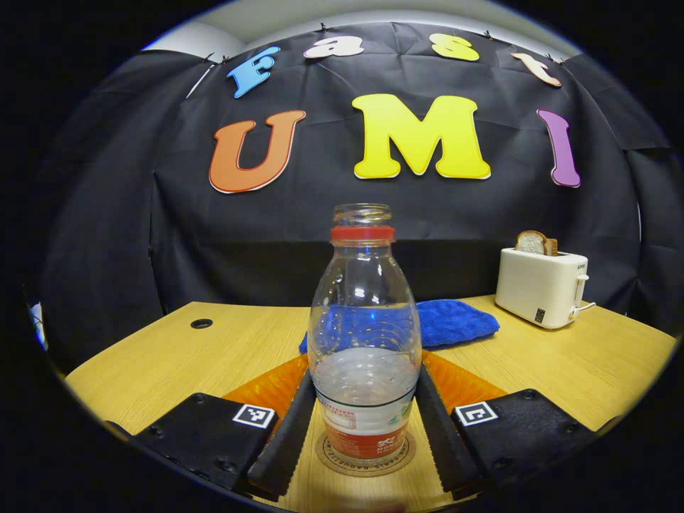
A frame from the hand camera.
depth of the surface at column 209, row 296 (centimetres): 59.2
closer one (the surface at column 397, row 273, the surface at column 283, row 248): surface at column 397, row 273
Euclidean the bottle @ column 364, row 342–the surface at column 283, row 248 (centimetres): 46.0
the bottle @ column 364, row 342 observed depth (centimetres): 8.9
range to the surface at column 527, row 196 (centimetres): 42.6
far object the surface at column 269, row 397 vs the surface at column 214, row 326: surface at column 214, row 326
